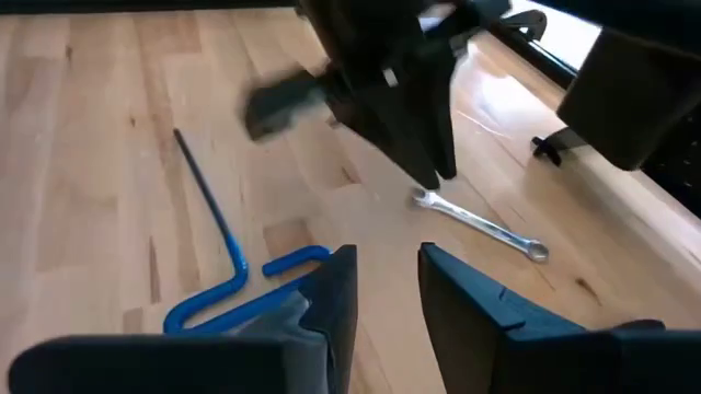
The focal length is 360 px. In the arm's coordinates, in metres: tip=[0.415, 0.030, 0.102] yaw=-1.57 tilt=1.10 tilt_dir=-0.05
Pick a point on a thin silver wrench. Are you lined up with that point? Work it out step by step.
Thin silver wrench: pixel (482, 223)
Going straight down, the gripper lands at: (353, 371)
Offset right in the image ~ 0.099 m
Offset up in the image ~ 0.111 m
Image right, in the arm's axes = (cos(yaw), sin(yaw)) = (cos(-1.57), sin(-1.57)) = (0.001, -1.000)
Image up, in the arm's axes = (-sin(yaw), cos(yaw)) = (1.000, 0.001)
Move = offset right * image right + offset up * image up = 0.099 * (0.001, -1.000) + 0.111 * (1.000, 0.001) = (0.111, -0.099) m
Goal = tip + move = (0.415, 0.030) + (0.111, -0.099) = (0.526, -0.069) m
Distance to move = sqrt(0.111**2 + (-0.099)**2) = 0.149 m
Lined up (within 0.02 m)? 0.149 >= 0.02, so no
